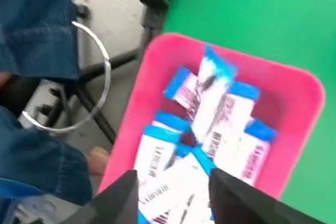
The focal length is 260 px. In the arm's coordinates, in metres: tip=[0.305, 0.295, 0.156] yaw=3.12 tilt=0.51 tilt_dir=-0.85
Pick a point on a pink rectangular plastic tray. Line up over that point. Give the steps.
Pink rectangular plastic tray: at (299, 129)
Spot straight below the gripper: (211, 162)
Gap right in the image: about 0.065 m
Gap up in the image: about 0.027 m
Image right, in the arm's axes = (cos(yaw), sin(yaw)) = (cos(3.12), sin(3.12)) = (-1.000, 0.022)
Image up, in the arm's axes = (-sin(yaw), cos(yaw)) = (-0.022, -1.000)
Move = gap right * image right + gap up * image up = 0.065 * (-1.000, 0.022) + 0.027 * (-0.022, -1.000) = (-0.066, -0.026) m
Goal = tip + move = (0.305, 0.295) + (-0.066, -0.026) = (0.239, 0.269) m
Length of the move = sqrt((-0.066)^2 + (-0.026)^2) = 0.071 m
Lined up before moving (within 0.02 m)? 0.071 >= 0.02, so no
